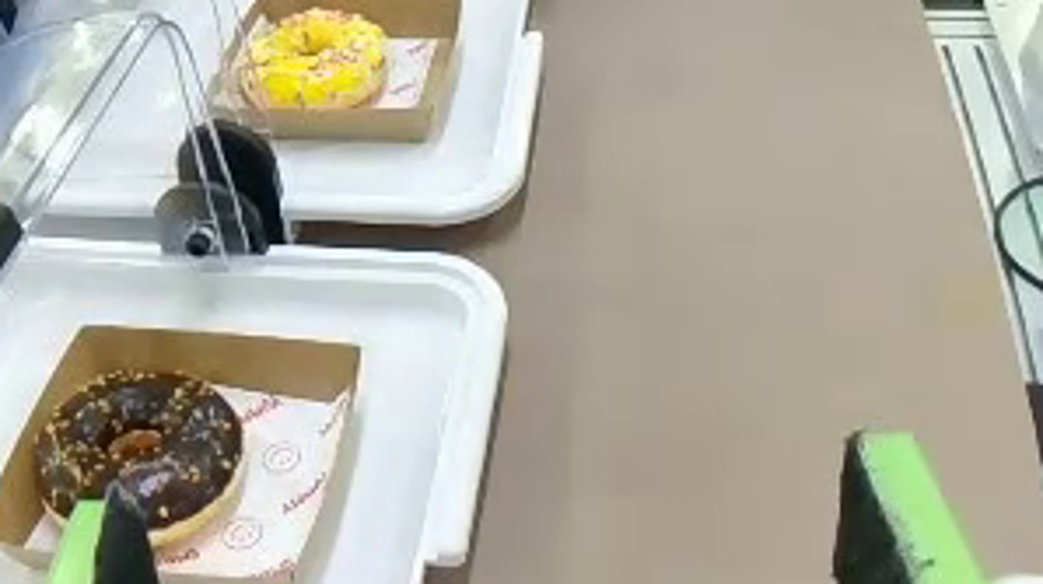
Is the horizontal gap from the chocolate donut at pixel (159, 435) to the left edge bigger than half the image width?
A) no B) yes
A) no
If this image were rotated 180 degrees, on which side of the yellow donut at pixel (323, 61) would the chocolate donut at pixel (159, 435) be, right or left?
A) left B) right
B) right
